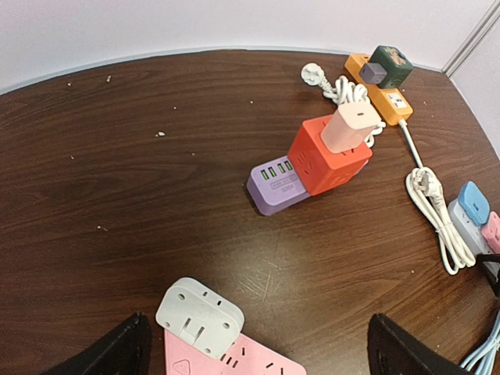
[request] With two side-by-side cameras at this spot, which would have the bigger pixel offset between views: the white adapter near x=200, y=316 or the purple power strip?
[reply] the white adapter
[request] To close up the packing gap between the gripper and the white adapter, which direction should the white adapter be pushed, as seen from the camera, right or left?
[reply] right
[request] After exchanging the positions of the white adapter and the purple power strip, would the camera see the purple power strip as the more distant of the two?
[reply] no
